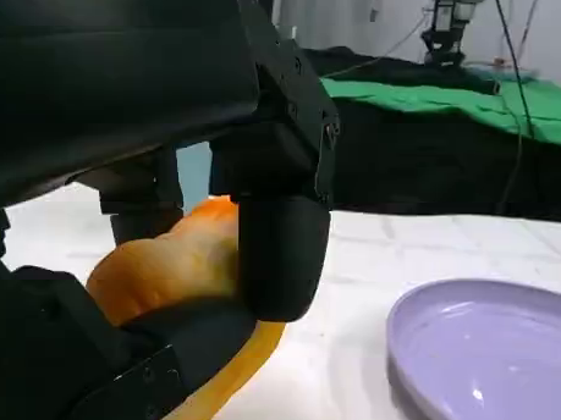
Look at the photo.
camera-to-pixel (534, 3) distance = 1.973 metres
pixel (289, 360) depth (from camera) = 0.293 metres
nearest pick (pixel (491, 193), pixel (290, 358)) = pixel (290, 358)
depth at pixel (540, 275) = 0.458 metres
